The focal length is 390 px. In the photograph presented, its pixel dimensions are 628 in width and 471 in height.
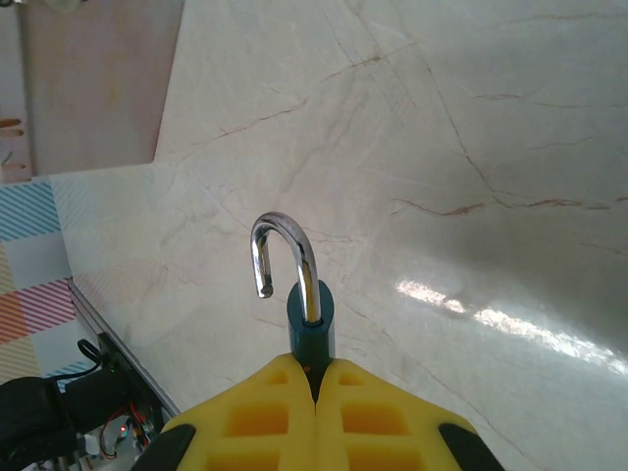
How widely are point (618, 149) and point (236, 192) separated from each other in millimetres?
156

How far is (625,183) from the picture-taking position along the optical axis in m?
0.082

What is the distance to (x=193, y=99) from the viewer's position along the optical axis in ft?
0.685

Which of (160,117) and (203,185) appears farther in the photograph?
(160,117)

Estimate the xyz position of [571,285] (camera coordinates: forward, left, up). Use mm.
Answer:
(94, -65, -12)

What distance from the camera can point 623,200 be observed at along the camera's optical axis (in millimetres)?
83

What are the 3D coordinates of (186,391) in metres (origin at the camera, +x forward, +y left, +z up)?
(0.335, 0.107, -0.135)

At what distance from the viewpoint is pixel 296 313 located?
0.288 ft

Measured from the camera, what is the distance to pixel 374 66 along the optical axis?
121 millimetres

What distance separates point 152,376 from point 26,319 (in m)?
0.418

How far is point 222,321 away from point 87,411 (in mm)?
301

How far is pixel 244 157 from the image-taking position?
0.609 feet

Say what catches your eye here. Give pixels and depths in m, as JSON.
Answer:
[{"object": "silvery shackle", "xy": [294, 245], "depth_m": 0.081}, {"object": "padlock", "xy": [310, 324], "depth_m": 0.084}]

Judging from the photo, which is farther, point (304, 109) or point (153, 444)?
point (304, 109)

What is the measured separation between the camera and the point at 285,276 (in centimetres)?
18.4

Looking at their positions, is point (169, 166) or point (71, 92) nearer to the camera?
point (71, 92)

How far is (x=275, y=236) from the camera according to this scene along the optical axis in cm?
18.2

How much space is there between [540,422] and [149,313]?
1.094 ft
